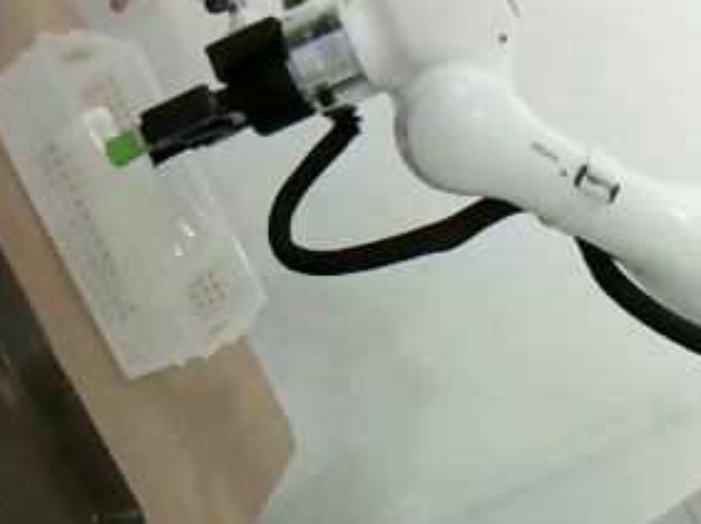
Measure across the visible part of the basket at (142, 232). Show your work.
Real span ~ 28.3 cm
Edge pixels: (41, 38), (203, 354)
Apparent span = sqrt((203 - 41)**2 + (354 - 38)**2) = 355 px
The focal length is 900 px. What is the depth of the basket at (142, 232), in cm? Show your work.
Distance = focal length * real span / apparent span = 900 * 28.3 / 355 = 71.7 cm
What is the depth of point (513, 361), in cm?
158.1
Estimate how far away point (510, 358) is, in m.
1.580
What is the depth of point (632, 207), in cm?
61.2
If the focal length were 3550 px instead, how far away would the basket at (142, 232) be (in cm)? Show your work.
Distance = focal length * real span / apparent span = 3550 * 28.3 / 355 = 283.0 cm
